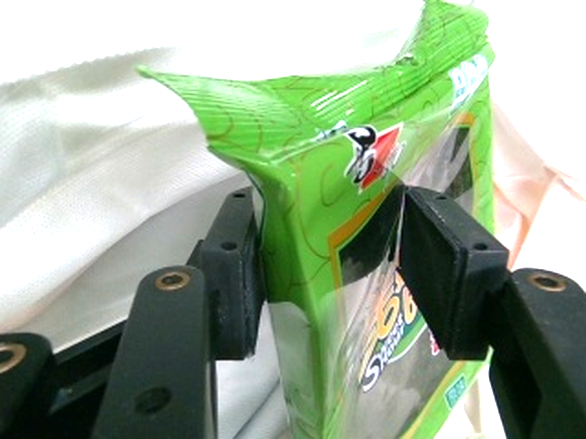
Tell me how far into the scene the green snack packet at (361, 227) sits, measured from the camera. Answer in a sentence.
Looking through the camera, the green snack packet at (361, 227) is about 0.08 m away.

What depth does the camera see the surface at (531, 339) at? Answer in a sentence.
In camera coordinates, the surface at (531, 339) has a depth of 0.06 m.

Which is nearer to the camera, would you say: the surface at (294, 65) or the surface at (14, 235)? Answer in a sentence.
Comparing the surface at (294, 65) with the surface at (14, 235), the nearer to the camera is the surface at (14, 235).

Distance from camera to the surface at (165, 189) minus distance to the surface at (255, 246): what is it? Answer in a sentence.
The surface at (165, 189) is farther from the camera than the surface at (255, 246) by 0.04 m.

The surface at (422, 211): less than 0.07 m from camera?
no

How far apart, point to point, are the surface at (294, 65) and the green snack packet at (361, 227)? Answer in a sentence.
Between the surface at (294, 65) and the green snack packet at (361, 227), the distance is 0.07 m.

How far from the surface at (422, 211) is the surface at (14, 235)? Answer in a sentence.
The direct distance between the surface at (14, 235) and the surface at (422, 211) works out to 0.09 m.

